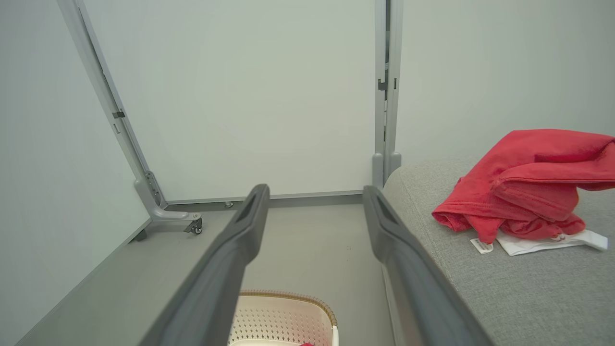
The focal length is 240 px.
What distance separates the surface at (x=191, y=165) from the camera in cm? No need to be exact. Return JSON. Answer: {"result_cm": 99}
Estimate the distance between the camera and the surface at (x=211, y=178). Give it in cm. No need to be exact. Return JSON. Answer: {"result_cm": 101}
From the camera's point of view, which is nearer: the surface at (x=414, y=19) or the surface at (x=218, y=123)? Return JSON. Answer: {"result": "surface at (x=414, y=19)"}
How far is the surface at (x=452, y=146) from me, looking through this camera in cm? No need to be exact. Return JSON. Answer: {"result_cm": 85}
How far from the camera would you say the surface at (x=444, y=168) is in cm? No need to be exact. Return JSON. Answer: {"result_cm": 48}
